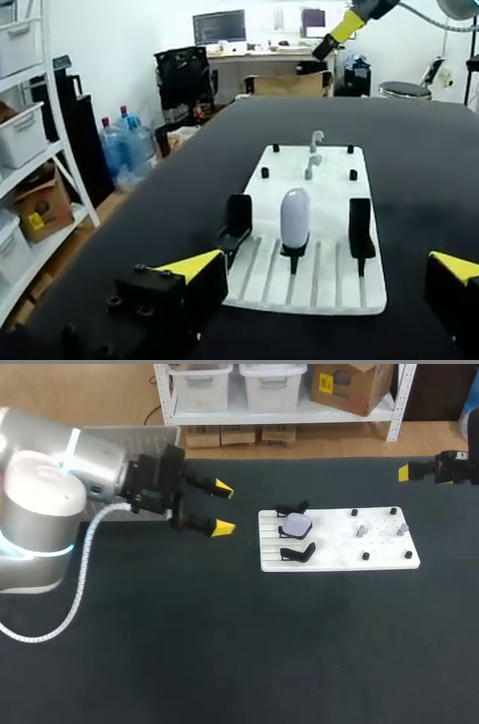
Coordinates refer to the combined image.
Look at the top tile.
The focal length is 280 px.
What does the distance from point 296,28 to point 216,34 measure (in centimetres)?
85.4

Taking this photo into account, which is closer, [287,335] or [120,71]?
[287,335]

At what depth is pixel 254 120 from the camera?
62.0 cm

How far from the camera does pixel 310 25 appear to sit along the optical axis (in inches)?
91.61

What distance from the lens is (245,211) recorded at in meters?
0.276

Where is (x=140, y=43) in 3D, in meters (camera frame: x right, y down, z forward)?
(-1.026, -1.226, 2.328)

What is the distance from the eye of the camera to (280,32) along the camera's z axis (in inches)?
102.44

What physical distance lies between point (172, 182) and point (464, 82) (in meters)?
3.129

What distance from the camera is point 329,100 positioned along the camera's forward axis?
2.274 ft

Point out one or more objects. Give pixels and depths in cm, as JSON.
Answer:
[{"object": "case", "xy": [295, 217], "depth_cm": 23.5}]

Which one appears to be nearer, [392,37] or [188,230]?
[188,230]

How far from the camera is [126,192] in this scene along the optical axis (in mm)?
1928

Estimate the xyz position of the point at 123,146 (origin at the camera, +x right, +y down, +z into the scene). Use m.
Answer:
(-0.847, -0.214, 1.878)

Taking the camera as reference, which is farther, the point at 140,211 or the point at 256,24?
the point at 256,24

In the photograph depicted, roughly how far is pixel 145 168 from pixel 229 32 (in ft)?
5.379

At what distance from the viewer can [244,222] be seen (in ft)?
0.901

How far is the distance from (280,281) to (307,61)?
2407 mm

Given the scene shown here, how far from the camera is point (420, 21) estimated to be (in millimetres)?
2019
